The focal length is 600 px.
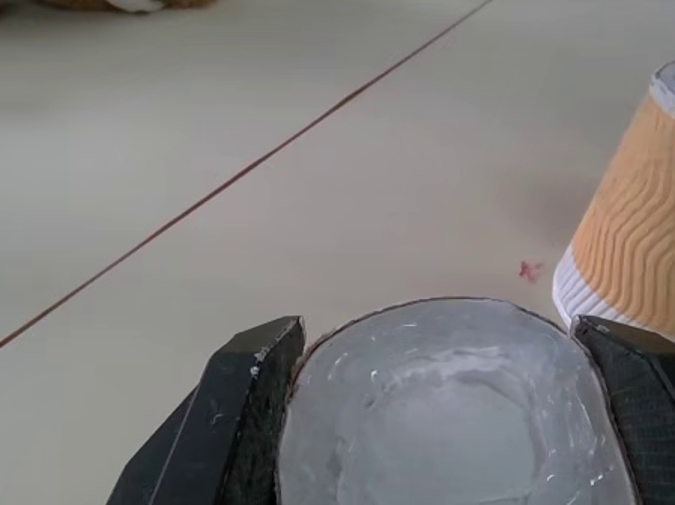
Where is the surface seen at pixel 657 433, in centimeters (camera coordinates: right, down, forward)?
(3.9, 2.2, 6.8)

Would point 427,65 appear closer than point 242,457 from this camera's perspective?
No

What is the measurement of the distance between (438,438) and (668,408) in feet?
0.10

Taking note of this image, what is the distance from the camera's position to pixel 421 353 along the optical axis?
9.0 centimetres

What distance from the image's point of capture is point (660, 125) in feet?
0.56

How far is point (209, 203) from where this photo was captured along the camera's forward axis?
0.891 feet

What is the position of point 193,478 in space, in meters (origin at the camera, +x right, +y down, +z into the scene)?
(-0.015, 0.023, 0.060)

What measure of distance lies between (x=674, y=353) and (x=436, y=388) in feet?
0.11

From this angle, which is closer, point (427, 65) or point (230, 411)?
point (230, 411)

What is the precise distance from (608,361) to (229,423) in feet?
0.19

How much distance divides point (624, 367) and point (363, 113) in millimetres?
268

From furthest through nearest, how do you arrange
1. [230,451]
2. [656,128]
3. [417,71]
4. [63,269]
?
1. [417,71]
2. [63,269]
3. [656,128]
4. [230,451]

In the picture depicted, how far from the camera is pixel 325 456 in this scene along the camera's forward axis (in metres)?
0.08

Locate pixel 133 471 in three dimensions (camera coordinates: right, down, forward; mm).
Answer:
(-22, 24, 64)

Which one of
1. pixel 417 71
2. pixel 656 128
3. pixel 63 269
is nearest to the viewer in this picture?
pixel 656 128

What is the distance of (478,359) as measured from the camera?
89 millimetres

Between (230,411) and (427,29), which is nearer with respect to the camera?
(230,411)

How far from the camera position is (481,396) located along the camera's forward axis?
8.4 centimetres

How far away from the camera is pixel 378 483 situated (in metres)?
0.07

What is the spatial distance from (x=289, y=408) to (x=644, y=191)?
0.15 meters

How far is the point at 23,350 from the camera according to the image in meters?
0.21

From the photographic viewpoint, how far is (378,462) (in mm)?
77

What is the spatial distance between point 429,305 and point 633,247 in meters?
0.12
